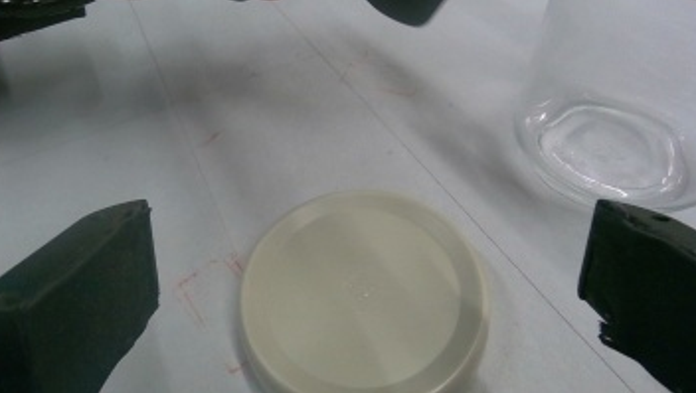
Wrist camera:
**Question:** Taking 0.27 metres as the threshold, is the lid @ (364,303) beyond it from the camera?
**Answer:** No

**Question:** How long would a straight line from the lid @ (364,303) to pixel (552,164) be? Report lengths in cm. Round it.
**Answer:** 11 centimetres

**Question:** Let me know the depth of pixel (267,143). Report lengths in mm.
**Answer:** 213 millimetres

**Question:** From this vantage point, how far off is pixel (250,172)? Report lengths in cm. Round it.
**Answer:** 20 centimetres

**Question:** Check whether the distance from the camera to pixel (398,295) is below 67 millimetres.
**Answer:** No

